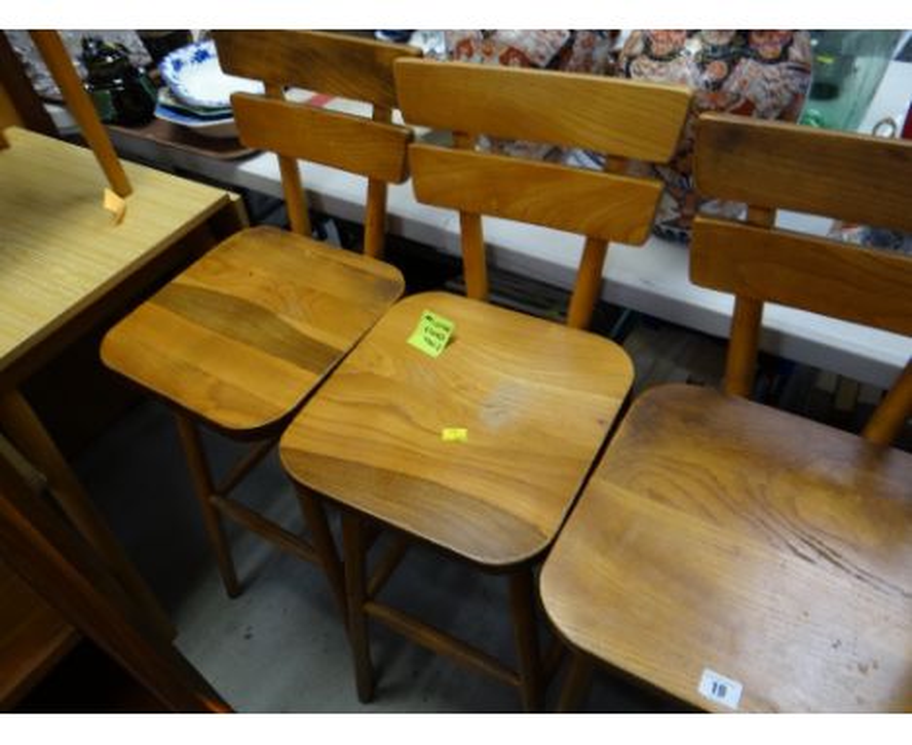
distance from camera to the stool backrest at (540, 182) - 1125 mm
lens-to-pixel (209, 102) distance - 1521 mm
distance between the stool backrest at (540, 182) and the wooden bar stool at (486, 359) - 235 mm
